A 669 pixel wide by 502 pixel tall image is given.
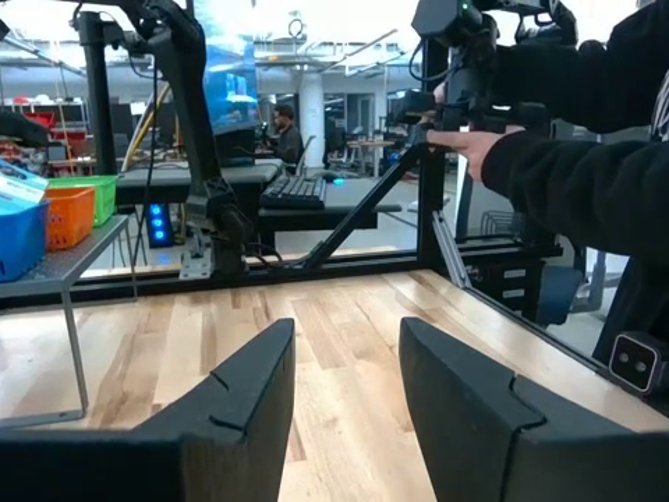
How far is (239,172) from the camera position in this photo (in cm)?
117.8

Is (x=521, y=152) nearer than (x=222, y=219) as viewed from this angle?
Yes

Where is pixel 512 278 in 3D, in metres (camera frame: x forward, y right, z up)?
(0.862, 0.331, -0.051)

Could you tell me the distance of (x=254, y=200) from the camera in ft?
3.515

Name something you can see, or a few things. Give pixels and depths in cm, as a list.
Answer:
- dark sleeve [640, 168]: 37.4 cm

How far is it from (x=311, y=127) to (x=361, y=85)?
0.555 meters

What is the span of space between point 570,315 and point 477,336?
1324 millimetres

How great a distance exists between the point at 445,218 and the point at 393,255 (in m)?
0.115

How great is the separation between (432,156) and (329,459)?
1.824ft

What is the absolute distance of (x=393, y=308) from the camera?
25.62 inches

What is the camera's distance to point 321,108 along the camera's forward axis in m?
3.819

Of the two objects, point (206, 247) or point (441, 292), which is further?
point (206, 247)

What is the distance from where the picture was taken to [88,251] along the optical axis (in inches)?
18.05

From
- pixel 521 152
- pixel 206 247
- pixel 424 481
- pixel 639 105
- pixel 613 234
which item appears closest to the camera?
pixel 424 481

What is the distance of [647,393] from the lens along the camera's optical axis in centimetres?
41.8

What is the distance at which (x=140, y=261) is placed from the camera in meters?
1.022

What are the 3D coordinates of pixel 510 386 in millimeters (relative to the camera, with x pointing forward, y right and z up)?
(72, 28, -21)

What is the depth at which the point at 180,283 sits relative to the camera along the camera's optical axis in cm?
72.2
